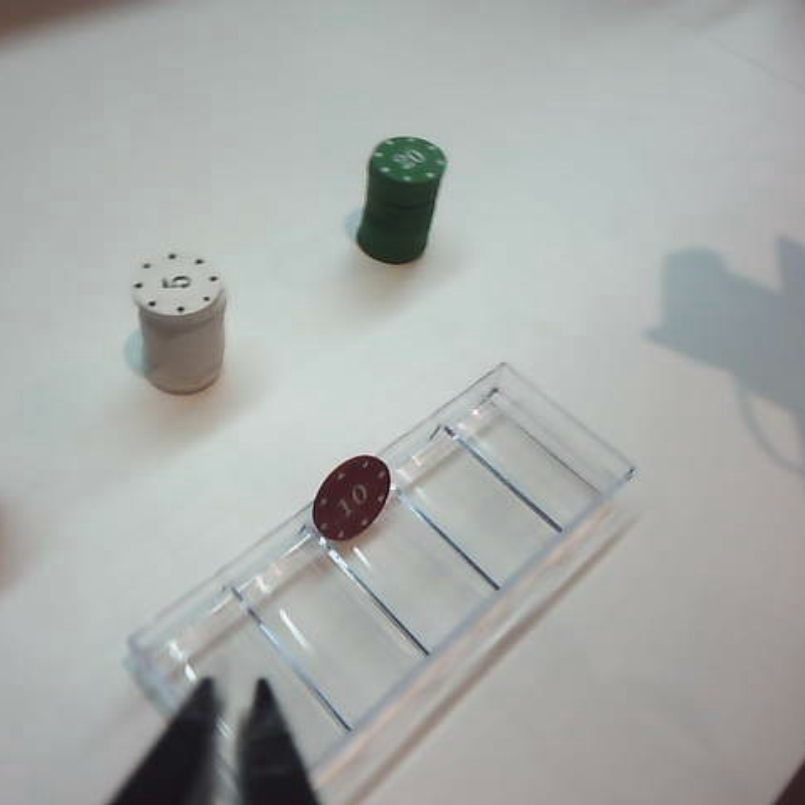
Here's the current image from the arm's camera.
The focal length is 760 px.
**sideways move needed to align with the dark red chip? Answer in millimetres.**
Right 27 mm.

**The dark red chip — how far ahead of the fingertips along the approach axis? Answer in millimetres.**
187 mm.

